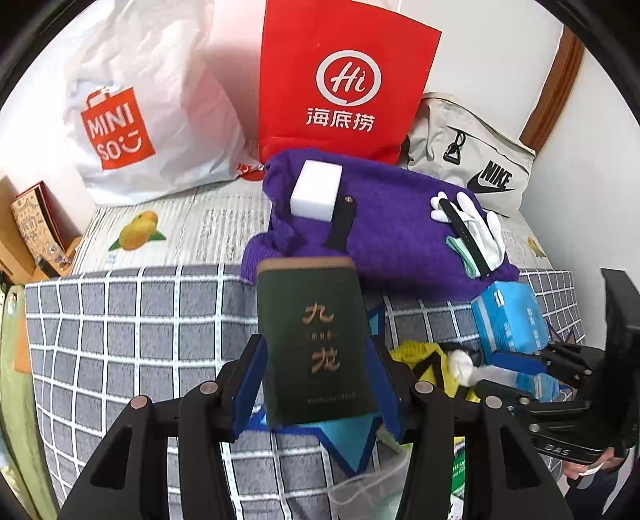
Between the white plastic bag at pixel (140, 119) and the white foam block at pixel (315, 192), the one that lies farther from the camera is the white foam block.
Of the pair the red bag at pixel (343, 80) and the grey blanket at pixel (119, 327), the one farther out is the red bag.
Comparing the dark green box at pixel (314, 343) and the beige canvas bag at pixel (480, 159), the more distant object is the beige canvas bag.
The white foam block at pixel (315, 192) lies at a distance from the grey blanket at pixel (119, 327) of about twenty-six centimetres.
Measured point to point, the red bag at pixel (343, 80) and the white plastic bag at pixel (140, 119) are twenty-five centimetres apart.
